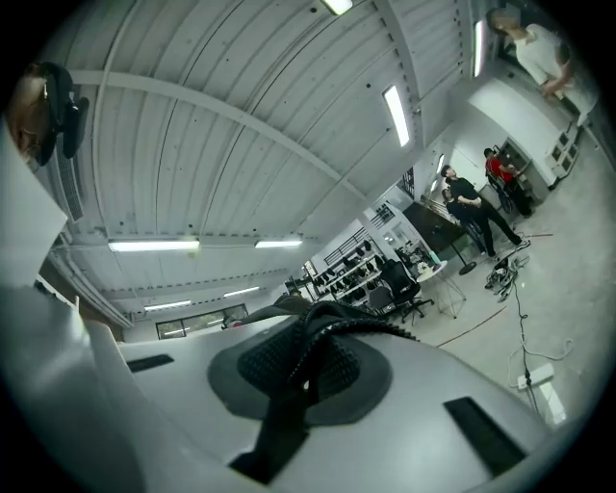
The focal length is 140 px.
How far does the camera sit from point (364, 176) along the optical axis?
9.906ft

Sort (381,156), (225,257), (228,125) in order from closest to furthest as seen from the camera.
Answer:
(228,125) < (381,156) < (225,257)

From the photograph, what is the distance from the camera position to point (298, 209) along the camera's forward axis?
303.1 cm

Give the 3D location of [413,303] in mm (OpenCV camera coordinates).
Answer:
(2048, 1133, 2283)

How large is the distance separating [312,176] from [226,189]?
141.5 cm

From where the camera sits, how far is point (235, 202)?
6.813 feet

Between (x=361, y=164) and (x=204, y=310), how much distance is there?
6250 mm

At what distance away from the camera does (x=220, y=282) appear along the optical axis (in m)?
3.90

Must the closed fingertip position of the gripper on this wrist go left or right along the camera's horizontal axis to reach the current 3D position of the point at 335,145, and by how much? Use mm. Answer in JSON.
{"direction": "right", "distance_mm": 475}

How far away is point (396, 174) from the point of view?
315.4 centimetres

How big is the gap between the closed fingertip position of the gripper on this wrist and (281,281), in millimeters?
5444

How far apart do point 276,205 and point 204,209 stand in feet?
4.02

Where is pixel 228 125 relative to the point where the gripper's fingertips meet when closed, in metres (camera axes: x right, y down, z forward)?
(-0.792, -1.285, 1.045)

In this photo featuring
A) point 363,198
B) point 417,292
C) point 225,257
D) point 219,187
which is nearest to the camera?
point 219,187

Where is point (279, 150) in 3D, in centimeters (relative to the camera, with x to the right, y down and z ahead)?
(-34.5, -123.7, 171.1)

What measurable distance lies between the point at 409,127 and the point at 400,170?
3.646 ft

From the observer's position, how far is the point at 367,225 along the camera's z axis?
12.473ft

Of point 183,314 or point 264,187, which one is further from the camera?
point 183,314

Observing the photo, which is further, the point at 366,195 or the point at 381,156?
the point at 366,195

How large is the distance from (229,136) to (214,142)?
0.18m

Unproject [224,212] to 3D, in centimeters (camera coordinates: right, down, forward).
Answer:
(-128.9, -51.0, 211.5)

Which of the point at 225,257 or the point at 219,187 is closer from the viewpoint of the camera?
the point at 219,187

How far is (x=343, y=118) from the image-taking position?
1.63 metres

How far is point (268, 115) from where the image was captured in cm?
124.4

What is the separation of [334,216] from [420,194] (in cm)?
343.0

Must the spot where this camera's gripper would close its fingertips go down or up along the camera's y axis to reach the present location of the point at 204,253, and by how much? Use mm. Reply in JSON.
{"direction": "down", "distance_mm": 141}

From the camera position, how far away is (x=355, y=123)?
1.76 metres
